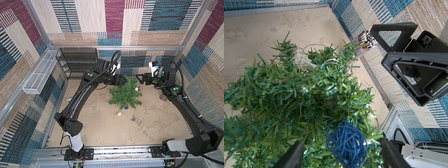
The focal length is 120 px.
Q: Please estimate the fingertips' distance from the dark blue ball located at x=347, y=149. Reply in plain English.
A: The Euclidean distance from the gripper fingertips to the dark blue ball located at x=347, y=149 is 6 millimetres.
